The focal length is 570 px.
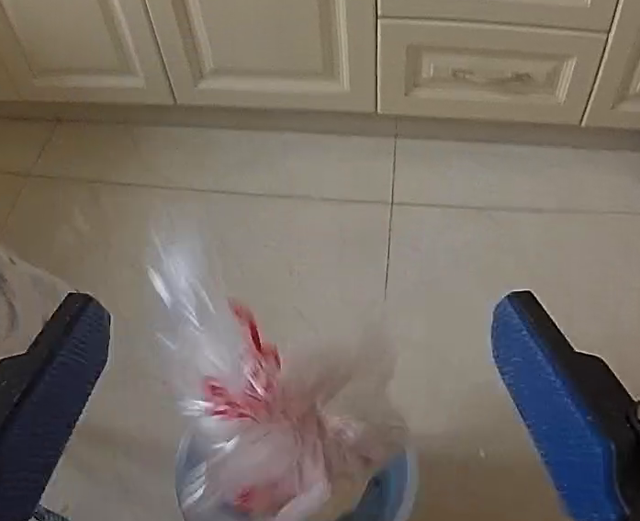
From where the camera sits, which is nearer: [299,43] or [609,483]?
[609,483]

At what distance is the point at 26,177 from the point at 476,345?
0.979 m

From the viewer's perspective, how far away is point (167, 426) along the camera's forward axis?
84.5 centimetres

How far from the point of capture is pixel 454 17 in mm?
841

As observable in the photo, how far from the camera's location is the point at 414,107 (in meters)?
1.028

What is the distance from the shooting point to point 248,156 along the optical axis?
3.680 ft

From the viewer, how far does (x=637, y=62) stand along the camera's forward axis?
33.48 inches

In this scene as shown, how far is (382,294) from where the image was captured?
95.0 cm

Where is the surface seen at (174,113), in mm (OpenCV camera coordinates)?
(-310, -305, 1145)

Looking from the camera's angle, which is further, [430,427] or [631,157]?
[631,157]

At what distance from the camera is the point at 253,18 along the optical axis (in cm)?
89.6

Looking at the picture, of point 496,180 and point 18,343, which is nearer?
point 18,343

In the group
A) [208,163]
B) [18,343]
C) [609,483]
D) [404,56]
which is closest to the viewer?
[609,483]

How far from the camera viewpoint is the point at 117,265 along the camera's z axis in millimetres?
1004

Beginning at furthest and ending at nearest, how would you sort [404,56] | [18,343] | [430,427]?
[404,56], [430,427], [18,343]

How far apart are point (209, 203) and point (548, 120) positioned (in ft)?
2.205

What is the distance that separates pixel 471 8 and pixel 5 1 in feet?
2.877

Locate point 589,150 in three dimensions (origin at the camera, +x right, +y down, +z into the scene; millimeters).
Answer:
(565, -208, 1078)

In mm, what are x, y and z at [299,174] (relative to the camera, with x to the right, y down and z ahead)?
(-39, -167, 1089)

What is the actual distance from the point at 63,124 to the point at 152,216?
38.2 cm

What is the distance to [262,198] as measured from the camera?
106.5cm

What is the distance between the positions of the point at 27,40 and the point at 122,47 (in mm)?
226

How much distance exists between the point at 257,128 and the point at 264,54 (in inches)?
8.49
